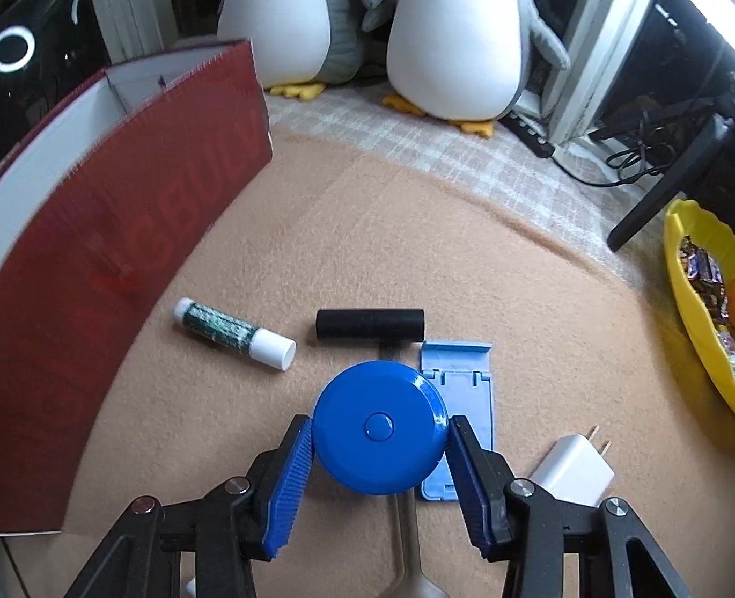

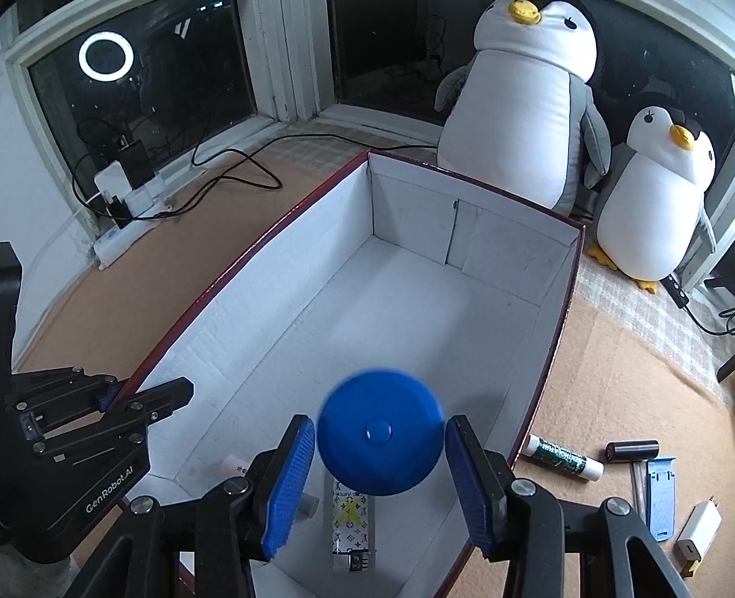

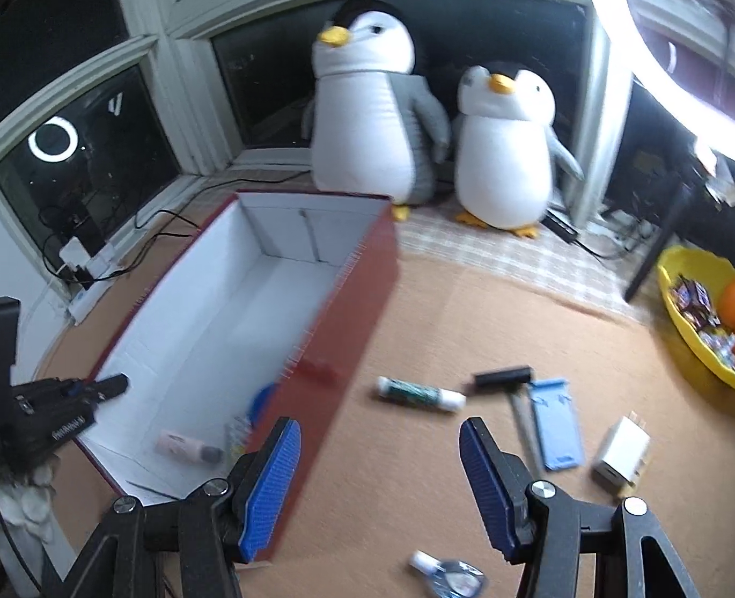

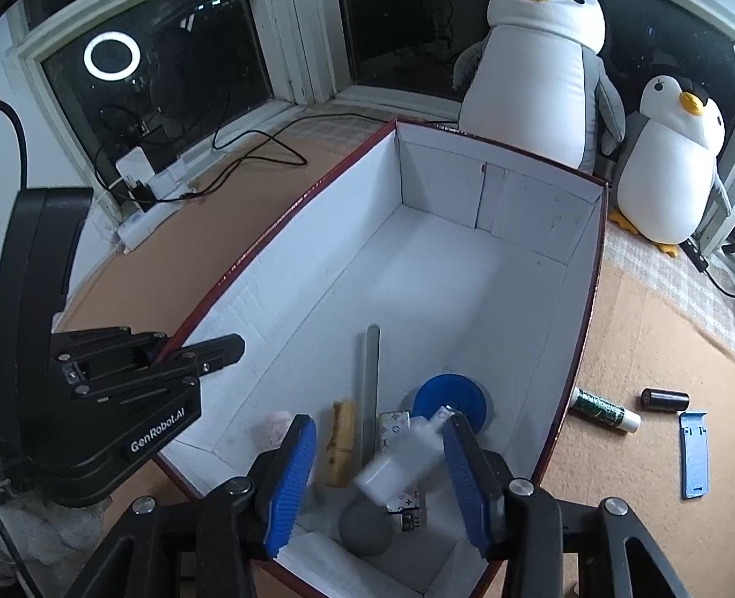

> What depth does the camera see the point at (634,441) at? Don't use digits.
One hundred seventy-eight millimetres
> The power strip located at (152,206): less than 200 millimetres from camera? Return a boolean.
False
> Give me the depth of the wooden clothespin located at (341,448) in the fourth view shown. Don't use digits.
Two hundred one millimetres
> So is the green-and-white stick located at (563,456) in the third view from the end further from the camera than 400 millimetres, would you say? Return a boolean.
False
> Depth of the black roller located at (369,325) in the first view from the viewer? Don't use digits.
One hundred fifty-six millimetres
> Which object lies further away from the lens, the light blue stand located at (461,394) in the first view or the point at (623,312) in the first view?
The point at (623,312) in the first view
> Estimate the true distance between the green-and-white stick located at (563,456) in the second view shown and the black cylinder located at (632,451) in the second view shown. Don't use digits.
Seventy-two millimetres
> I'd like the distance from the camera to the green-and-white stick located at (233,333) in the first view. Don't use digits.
One hundred fifty-one millimetres
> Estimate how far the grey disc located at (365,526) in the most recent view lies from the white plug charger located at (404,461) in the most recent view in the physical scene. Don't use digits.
Sixty millimetres
